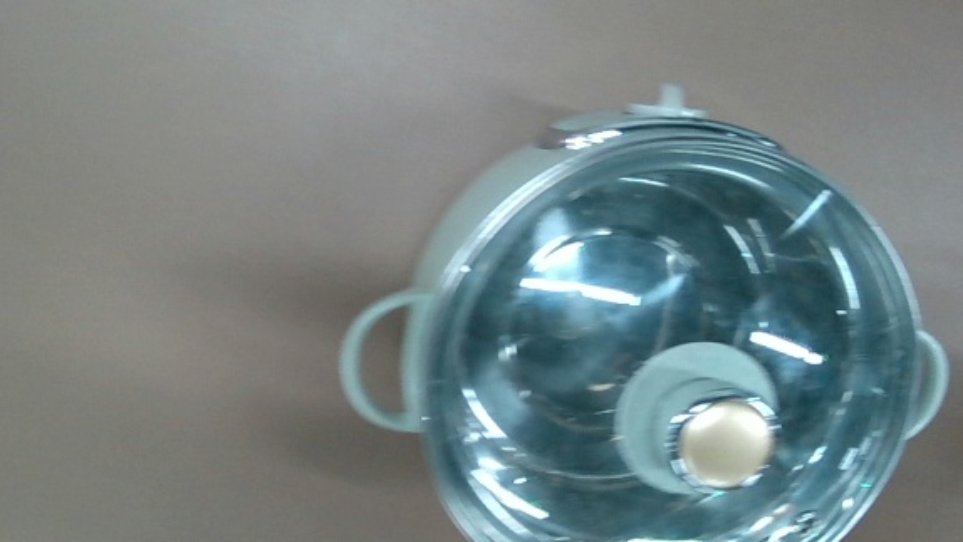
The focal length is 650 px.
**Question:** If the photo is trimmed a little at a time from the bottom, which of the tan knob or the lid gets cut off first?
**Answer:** the tan knob

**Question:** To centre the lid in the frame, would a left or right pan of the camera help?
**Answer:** right

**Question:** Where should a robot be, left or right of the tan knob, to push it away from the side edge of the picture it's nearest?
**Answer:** right

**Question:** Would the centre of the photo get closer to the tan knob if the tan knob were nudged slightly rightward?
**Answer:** no

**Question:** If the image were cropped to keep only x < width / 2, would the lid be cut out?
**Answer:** yes

